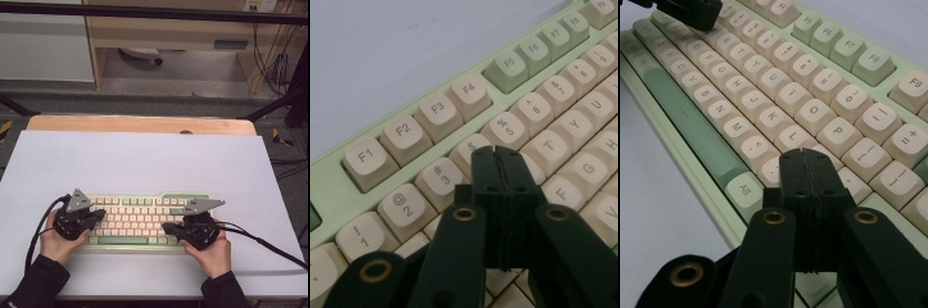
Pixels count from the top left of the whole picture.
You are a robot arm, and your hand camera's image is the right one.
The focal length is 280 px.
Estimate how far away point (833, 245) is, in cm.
7.3
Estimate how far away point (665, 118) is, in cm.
18.2
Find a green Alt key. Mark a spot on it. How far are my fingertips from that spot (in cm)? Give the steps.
Where the fingertips would meet: at (799, 169), depth: about 11.2 cm
Green Alt key: at (743, 190), depth: about 13.9 cm
Forward = object depth - fingertip depth = 13.9 - 11.2 = 2.7 cm
Right of the fingertips: about -2.5 cm
Down from the fingertips: about 1.2 cm
Straight-line distance = sqrt(forward^2 + right^2 + down^2) = sqrt(2.7^2 + (-2.5)^2 + 1.2^2) = 3.9 cm
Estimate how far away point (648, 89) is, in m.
0.20
